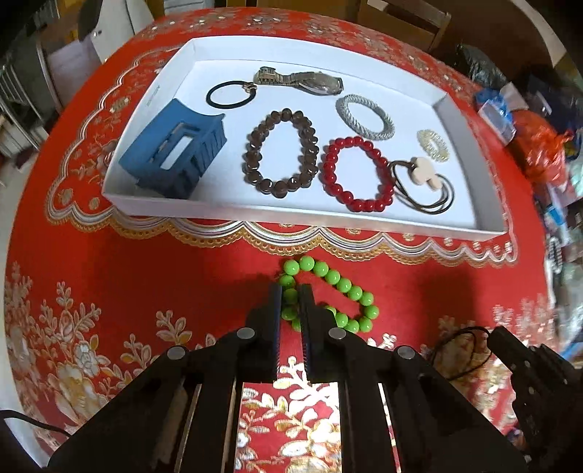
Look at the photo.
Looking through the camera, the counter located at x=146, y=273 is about 0.121 m away.
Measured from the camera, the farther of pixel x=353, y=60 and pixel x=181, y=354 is pixel x=353, y=60.
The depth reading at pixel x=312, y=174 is 0.151 m.
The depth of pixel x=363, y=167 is 0.166 m.
